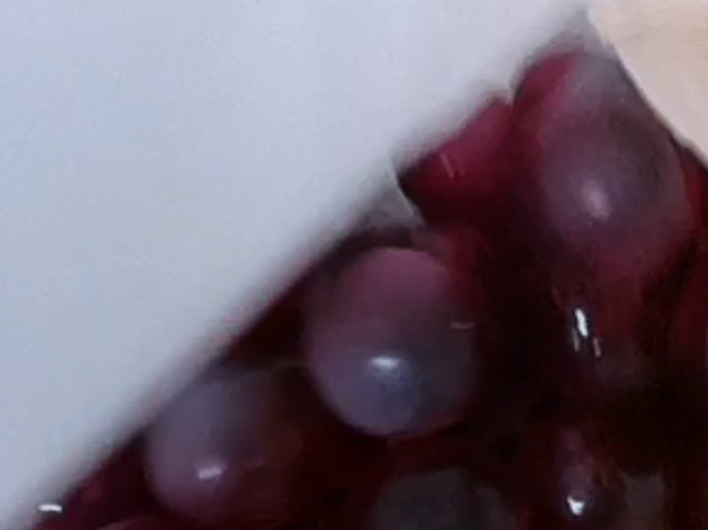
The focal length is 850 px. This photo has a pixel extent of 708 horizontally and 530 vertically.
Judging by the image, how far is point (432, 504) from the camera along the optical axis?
3.38 inches

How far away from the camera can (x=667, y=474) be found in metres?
0.095

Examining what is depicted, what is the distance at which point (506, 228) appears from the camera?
0.097m

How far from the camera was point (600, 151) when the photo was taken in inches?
3.64

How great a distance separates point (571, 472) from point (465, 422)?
0.045 feet

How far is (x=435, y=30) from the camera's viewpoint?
0.137 m

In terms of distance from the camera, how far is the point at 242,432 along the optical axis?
8.6 centimetres

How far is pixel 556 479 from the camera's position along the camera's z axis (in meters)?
0.090

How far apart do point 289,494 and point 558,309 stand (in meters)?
0.035

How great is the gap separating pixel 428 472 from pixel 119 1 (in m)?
0.087

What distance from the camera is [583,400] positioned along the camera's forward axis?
93mm

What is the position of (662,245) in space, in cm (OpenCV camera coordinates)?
(3.5, -0.3, 9.3)

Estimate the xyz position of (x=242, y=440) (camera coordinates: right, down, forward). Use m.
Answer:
(-0.011, 0.018, 0.086)

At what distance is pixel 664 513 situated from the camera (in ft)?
0.307

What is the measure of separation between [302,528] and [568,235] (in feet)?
0.144

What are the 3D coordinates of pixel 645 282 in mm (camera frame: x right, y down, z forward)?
(33, 2, 93)
